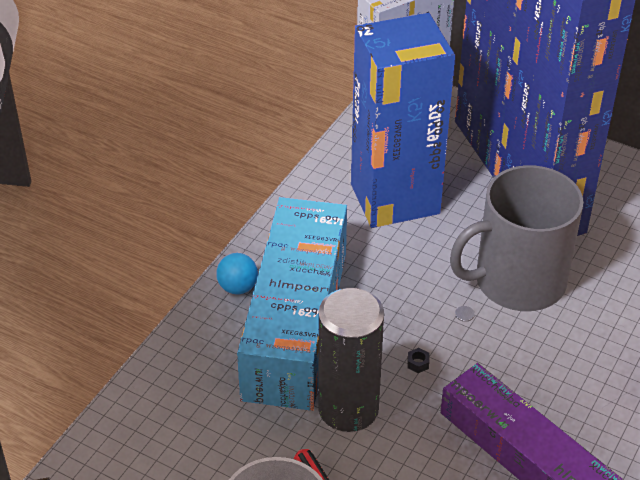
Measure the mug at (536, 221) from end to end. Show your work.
True size ~ 13.6 cm
Edge pixels: (490, 299), (564, 175)
Size in pixels = sqrt((564 - 490)**2 + (299 - 175)**2) = 144 px
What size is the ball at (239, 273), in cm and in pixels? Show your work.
True size ~ 3.8 cm
Edge pixels: (216, 273), (257, 273)
Size in pixels = 257 - 216 = 41 px
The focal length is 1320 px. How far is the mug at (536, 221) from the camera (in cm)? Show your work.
Depth = focal length * true size / size in pixels = 1320 * 13.6 / 144 = 124.7 cm
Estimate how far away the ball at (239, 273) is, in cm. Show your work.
Depth = focal length * true size / size in pixels = 1320 * 3.8 / 41 = 122.3 cm
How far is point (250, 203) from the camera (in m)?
2.435
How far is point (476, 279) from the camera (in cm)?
124.0
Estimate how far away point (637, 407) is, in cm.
116.3
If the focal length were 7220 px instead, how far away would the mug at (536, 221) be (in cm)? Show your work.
Depth = focal length * true size / size in pixels = 7220 * 13.6 / 144 = 681.9 cm
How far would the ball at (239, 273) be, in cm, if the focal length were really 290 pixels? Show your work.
Depth = focal length * true size / size in pixels = 290 * 3.8 / 41 = 26.9 cm
